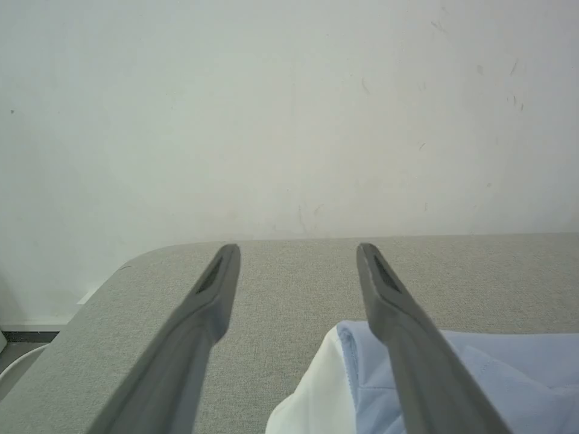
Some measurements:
**What distance separates the spot at (112, 172) from the camera, in centimeters?**
61.0 centimeters

**I'd like to know the distance between the spot at (370, 158) and the spot at (541, 334). I need it in centimeters.**
40.4 centimeters

**Could you estimate how far the spot at (370, 158) is from the camera, in centimeters?**
57.8 centimeters

